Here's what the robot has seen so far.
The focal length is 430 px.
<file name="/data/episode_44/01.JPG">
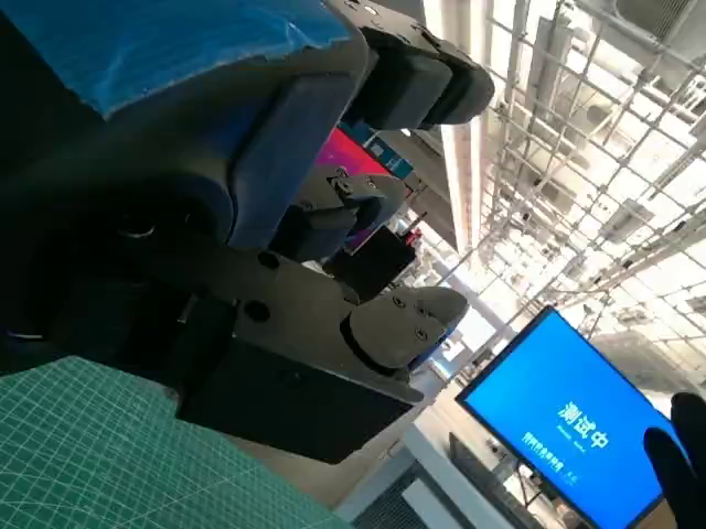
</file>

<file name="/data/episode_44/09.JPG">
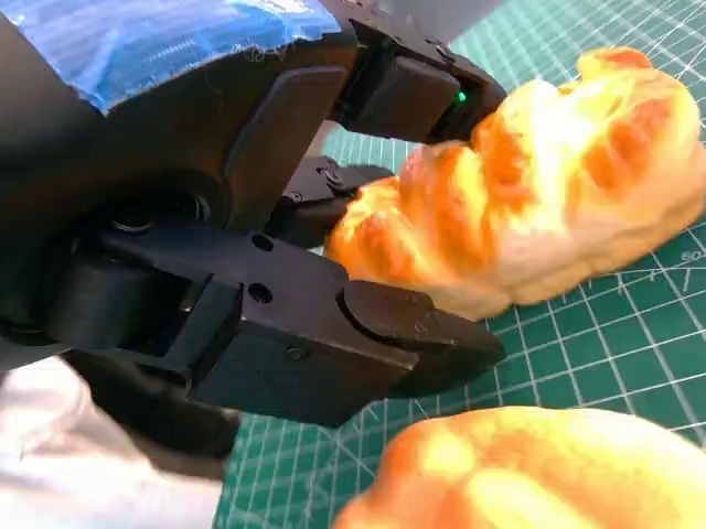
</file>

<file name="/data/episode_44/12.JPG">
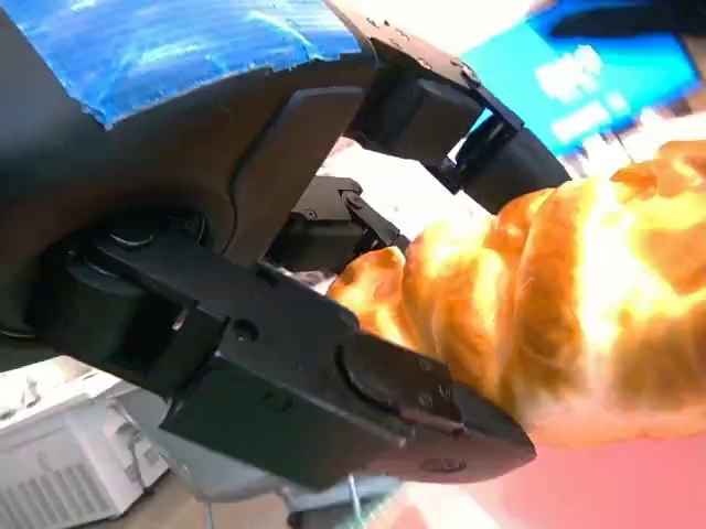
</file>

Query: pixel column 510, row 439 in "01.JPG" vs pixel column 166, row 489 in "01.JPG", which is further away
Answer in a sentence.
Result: Depth comparison of pixel column 510, row 439 in "01.JPG" and pixel column 166, row 489 in "01.JPG": the farther is pixel column 510, row 439 in "01.JPG".
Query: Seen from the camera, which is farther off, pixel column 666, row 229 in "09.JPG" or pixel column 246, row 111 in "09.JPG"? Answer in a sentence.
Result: Of pixel column 666, row 229 in "09.JPG" and pixel column 246, row 111 in "09.JPG", the one farther from the camera is pixel column 666, row 229 in "09.JPG".
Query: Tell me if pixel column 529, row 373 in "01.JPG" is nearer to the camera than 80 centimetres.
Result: no
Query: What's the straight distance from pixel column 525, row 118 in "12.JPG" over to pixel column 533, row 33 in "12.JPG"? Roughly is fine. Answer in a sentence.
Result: The vector from pixel column 525, row 118 in "12.JPG" to pixel column 533, row 33 in "12.JPG" has a length of 19 centimetres.
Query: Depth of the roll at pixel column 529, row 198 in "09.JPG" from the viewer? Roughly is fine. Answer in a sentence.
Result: Measured from the camera, the roll at pixel column 529, row 198 in "09.JPG" is 10 centimetres away.
